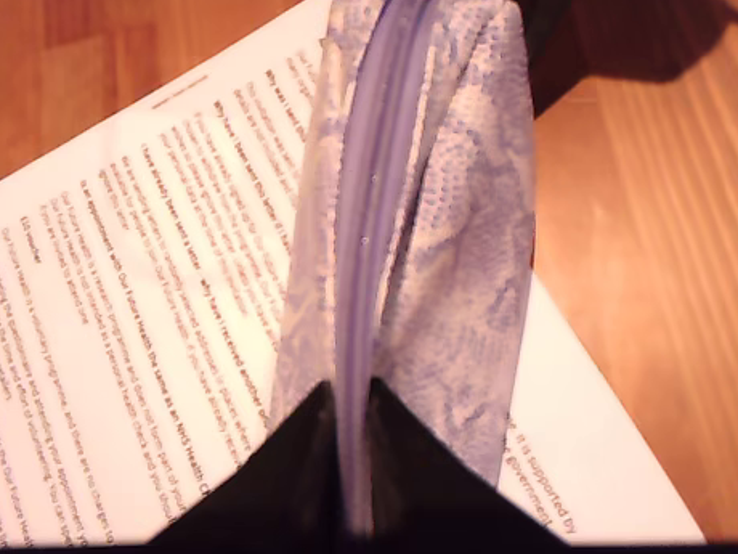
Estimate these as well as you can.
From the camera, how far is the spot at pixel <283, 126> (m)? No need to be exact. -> Around 0.24 m
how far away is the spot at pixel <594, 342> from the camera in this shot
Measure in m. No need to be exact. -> Around 0.20 m
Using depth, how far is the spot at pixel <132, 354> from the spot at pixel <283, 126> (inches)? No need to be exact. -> Around 3 in
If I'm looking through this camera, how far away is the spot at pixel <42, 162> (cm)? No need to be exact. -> Around 25 cm
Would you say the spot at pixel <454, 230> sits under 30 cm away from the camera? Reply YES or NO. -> YES
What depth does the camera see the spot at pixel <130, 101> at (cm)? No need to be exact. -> Around 25 cm
